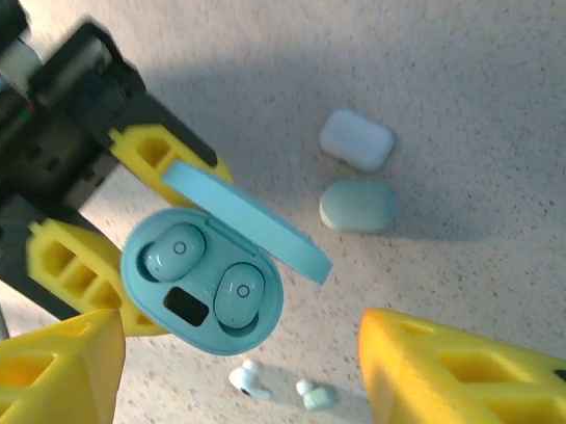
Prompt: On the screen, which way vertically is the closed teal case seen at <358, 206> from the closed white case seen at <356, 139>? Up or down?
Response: down

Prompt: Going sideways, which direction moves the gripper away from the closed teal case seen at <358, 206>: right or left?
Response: left

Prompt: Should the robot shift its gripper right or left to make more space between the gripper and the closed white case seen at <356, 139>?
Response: left

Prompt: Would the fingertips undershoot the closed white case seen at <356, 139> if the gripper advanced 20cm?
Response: yes

